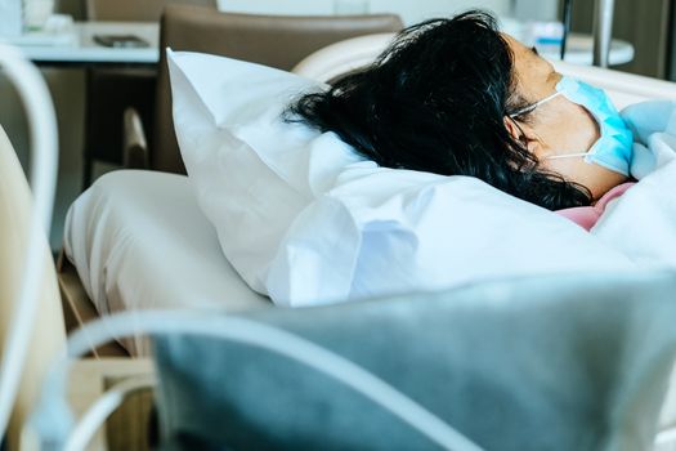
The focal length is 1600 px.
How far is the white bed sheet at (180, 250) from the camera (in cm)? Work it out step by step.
Opposite edges: (91, 301), (270, 302)
Physical size ≈ 20.0 cm
Size in pixels = √((270 − 91)² + (302 − 301)²) = 179 px
Distance from the camera = focal length × physical size ÷ size in pixels = 1600 × 20.0 ÷ 179 = 178.8 cm
